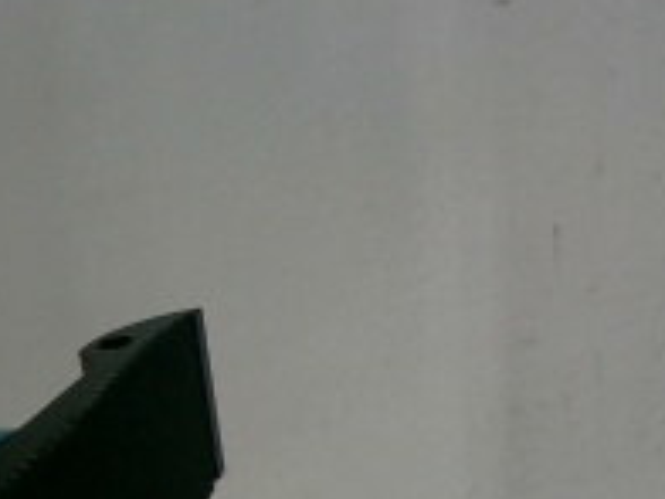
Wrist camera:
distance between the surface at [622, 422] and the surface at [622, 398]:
1 cm
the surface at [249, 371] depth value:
29 cm
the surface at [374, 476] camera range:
29 cm
